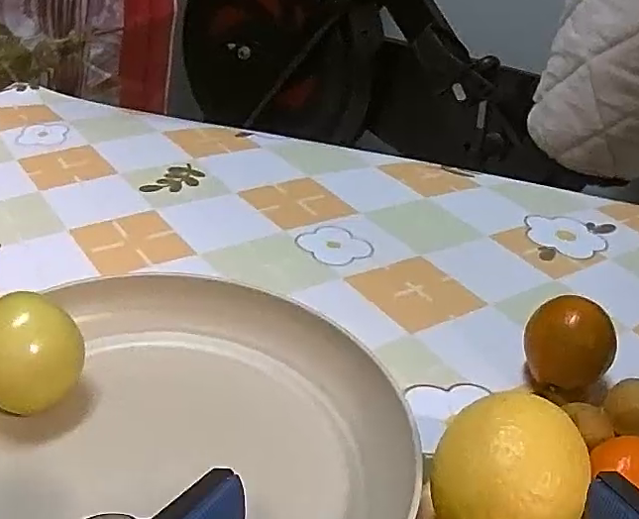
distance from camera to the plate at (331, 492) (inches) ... 10.3
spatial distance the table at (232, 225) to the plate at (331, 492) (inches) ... 8.1
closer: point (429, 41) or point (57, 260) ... point (57, 260)
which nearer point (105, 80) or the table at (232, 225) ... table at (232, 225)
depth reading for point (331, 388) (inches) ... 11.8
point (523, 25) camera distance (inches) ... 52.5
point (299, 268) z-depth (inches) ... 15.6
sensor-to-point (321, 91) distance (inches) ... 51.9
